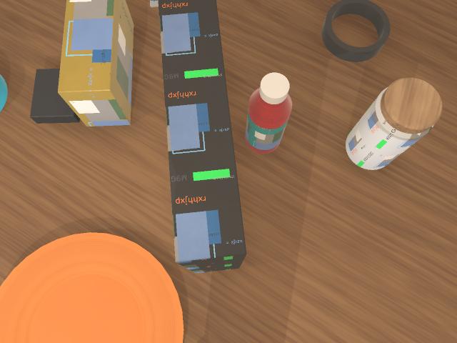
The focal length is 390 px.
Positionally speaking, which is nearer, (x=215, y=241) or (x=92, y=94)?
(x=215, y=241)

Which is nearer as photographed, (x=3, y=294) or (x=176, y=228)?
(x=176, y=228)

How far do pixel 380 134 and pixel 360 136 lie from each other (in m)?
0.044

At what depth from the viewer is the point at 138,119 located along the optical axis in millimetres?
539

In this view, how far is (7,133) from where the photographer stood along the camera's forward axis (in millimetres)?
532

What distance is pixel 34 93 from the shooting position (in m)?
0.526

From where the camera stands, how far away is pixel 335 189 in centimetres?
51.0

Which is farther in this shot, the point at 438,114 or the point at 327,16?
the point at 327,16

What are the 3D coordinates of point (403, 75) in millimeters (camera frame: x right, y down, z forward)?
(253, -139, 561)

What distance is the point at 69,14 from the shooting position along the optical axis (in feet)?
1.552

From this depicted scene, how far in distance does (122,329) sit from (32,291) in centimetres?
11.8

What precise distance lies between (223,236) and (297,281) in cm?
21.8

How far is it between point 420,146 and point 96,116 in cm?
43.7

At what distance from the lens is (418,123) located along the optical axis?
1.279 ft

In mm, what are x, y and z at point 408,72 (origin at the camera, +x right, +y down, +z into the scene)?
(261, -144, 562)

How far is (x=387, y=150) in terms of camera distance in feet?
1.456

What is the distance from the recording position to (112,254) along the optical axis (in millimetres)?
473
